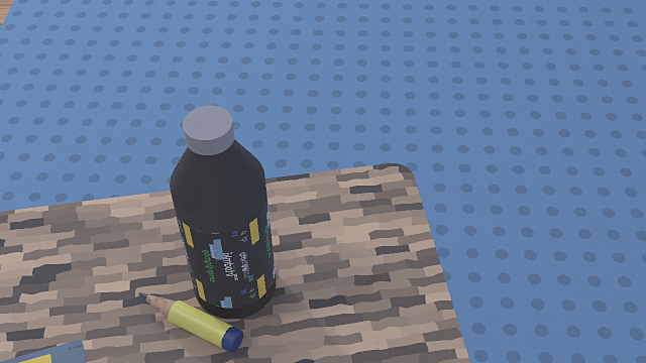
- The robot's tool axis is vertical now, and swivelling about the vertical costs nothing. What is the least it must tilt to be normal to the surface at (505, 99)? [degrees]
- 0°
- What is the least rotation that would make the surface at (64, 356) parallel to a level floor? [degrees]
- 0°
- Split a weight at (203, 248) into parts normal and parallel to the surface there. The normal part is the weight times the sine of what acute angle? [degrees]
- 0°
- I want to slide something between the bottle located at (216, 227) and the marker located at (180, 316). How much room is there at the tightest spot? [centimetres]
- 0.6 cm
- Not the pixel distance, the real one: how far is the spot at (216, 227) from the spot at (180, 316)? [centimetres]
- 10.0 cm
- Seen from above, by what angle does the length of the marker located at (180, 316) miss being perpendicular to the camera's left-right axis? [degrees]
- 60°
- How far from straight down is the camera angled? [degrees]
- 42°
